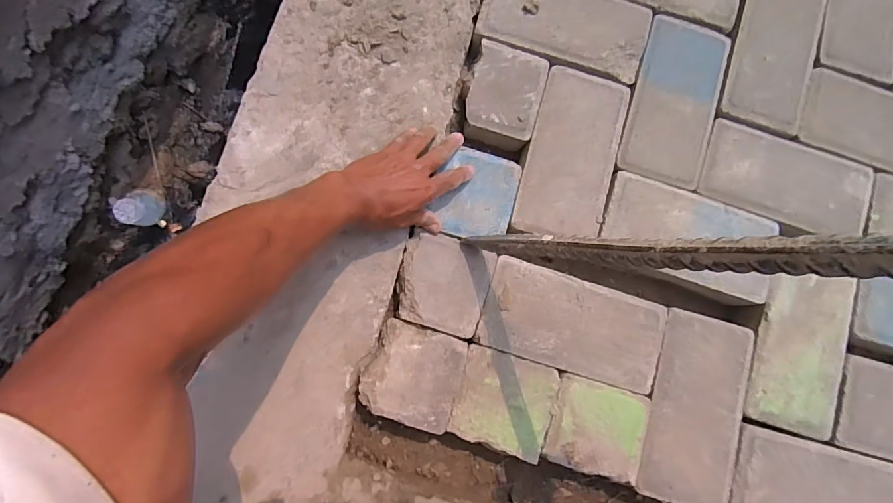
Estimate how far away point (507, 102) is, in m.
0.532
